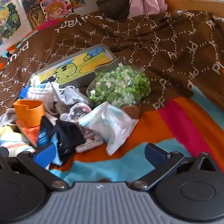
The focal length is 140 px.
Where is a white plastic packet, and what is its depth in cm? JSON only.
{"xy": [112, 124], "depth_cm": 22.0}
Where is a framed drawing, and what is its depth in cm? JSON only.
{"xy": [78, 68], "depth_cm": 51.8}
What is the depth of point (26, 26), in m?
0.943
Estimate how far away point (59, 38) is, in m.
0.661
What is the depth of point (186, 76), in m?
0.249
